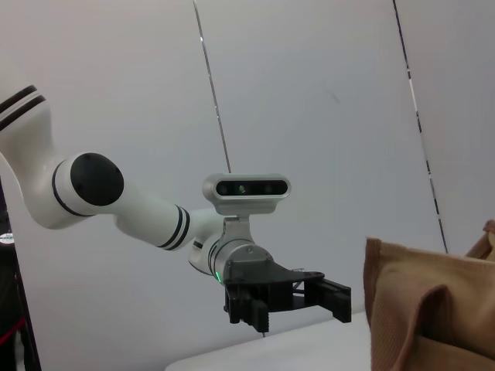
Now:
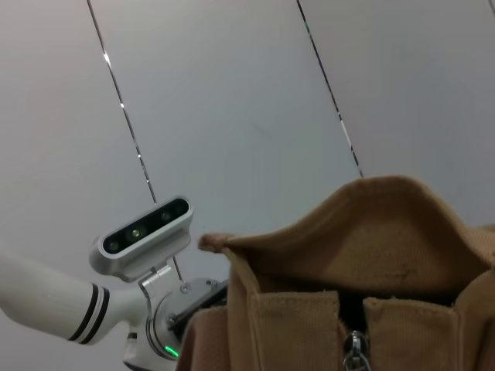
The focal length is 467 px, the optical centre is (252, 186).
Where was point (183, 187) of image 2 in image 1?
[253, 142]
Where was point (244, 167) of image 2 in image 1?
[311, 129]
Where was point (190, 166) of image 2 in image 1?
[261, 123]
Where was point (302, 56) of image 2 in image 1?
[382, 24]
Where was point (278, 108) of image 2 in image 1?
[351, 75]
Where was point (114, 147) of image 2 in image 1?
[195, 98]
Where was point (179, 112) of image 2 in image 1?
[257, 70]
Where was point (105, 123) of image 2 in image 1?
[190, 75]
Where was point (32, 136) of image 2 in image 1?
[125, 81]
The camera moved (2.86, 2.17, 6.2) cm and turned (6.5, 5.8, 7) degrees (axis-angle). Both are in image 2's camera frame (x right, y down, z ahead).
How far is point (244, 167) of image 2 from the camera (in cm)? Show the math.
Match in image 1: (311, 129)
Lens distortion: small
With the camera's turn undone = (311, 129) rotated by (-6.5, -5.8, -7) degrees = (259, 179)
Shift in x = 259 - 244 = 15 px
Pixels from centre = 259 - 252 = 7 px
Depth = (focal length * move right - pixels from centre * move ahead) / shift = (467 * 2.86 - 7 * 6.2) / 15 = (1335.62 - 43.4) / 15 = 1292.22 / 15 = 86.1 cm
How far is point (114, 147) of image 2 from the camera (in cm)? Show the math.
Match in image 1: (195, 98)
Lens distortion: small
With the camera's turn undone = (195, 98) rotated by (-6.5, -5.8, -7) degrees = (140, 161)
Shift in x = 140 - 114 = 26 px
Pixels from centre = 140 - 252 = -112 px
Depth = (focal length * move right - pixels from centre * move ahead) / shift = (467 * 2.86 - (-112) * 6.2) / 26 = (1335.62 - (-694.4)) / 26 = 2030.02 / 26 = 78.1 cm
